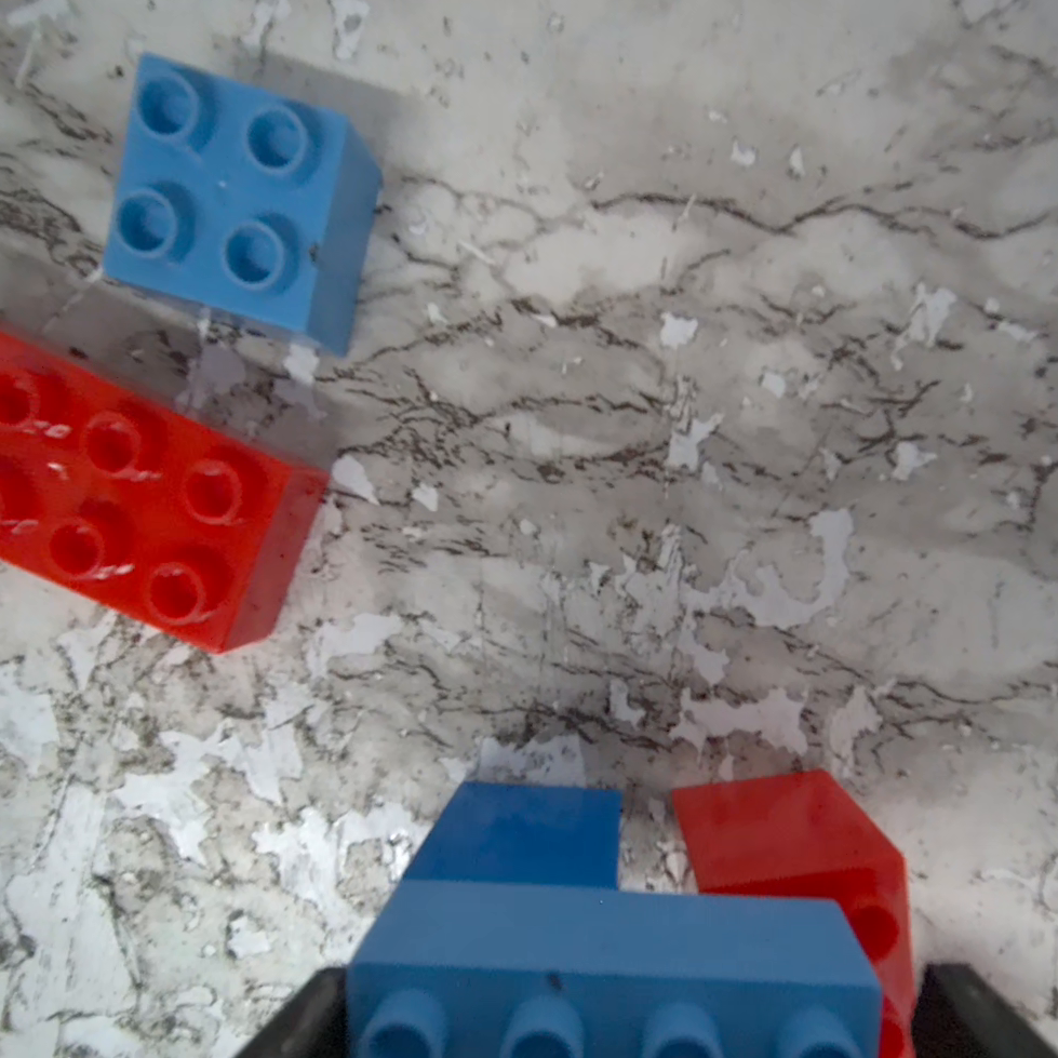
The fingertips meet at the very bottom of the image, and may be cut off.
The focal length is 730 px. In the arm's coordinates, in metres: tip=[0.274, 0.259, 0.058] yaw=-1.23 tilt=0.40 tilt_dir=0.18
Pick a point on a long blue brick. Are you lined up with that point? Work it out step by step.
Long blue brick: pixel (513, 833)
Where the gripper would land: (628, 1017)
Gap right in the image ≈ -0.017 m
Gap up in the image ≈ 0.015 m
Image right, in the arm's axes = (cos(yaw), sin(yaw)) = (cos(-1.23), sin(-1.23)) = (0.334, -0.942)
Image up, in the arm's axes = (-sin(yaw), cos(yaw)) = (0.942, 0.334)
Move = gap right · image right + gap up · image up = -0.017 · (0.334, -0.942) + 0.015 · (0.942, 0.334) = (0.008, 0.021) m
Goal = tip + move = (0.274, 0.259) + (0.008, 0.021) = (0.282, 0.280) m
Length of the move = √(0.008² + 0.021²) = 0.022 m
Lined up (within 0.02 m)? 0.022 ≥ 0.02, so no
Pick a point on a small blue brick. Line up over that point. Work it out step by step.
Small blue brick: pixel (246, 189)
Where the gripper would land: (628, 1017)
Gap right in the image ≈ -0.058 m
Gap up in the image ≈ 0.109 m
Image right, in the arm's axes = (cos(yaw), sin(yaw)) = (cos(-1.23), sin(-1.23)) = (0.334, -0.942)
Image up, in the arm's axes = (-sin(yaw), cos(yaw)) = (0.942, 0.334)
Move = gap right · image right + gap up · image up = -0.058 · (0.334, -0.942) + 0.109 · (0.942, 0.334) = (0.083, 0.091) m
Goal = tip + move = (0.274, 0.259) + (0.083, 0.091) = (0.357, 0.350) m
Length of the move = √(0.083² + 0.091²) = 0.123 m
Lined up already (within 0.02 m)? 0.123 ≥ 0.02, so no
